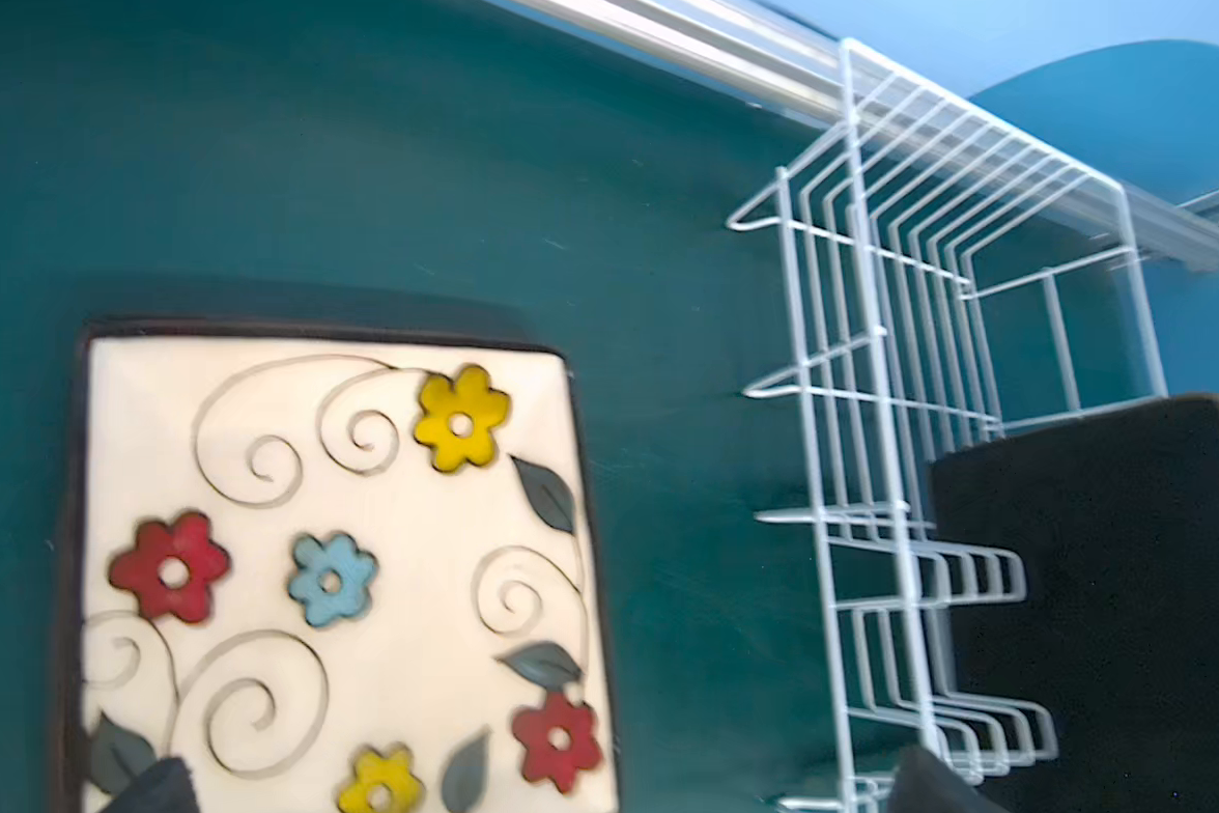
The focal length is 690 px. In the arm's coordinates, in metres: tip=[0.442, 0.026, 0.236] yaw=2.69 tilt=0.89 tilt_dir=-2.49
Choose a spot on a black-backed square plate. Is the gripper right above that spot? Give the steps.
Black-backed square plate: at (1110, 612)
Going straight down, the gripper lands at: (268, 684)
Gap right in the picture ≈ 0.373 m
Gap up in the picture ≈ 0.024 m
Picture right, in the arm's axes = (cos(yaw), sin(yaw)) = (cos(2.69), sin(2.69)) = (-0.900, 0.436)
Picture up, in the arm's axes = (-sin(yaw), cos(yaw)) = (-0.436, -0.900)
Move = gap right × picture right + gap up × picture up = 0.373 × (-0.900, 0.436) + 0.024 × (-0.436, -0.900) = (-0.346, 0.141) m
Goal = tip + move = (0.442, 0.026) + (-0.346, 0.141) = (0.096, 0.167) m
Length of the move = √((-0.346)² + 0.141²) = 0.374 m
Lined up (within 0.02 m)? 0.374 ≥ 0.02, so no
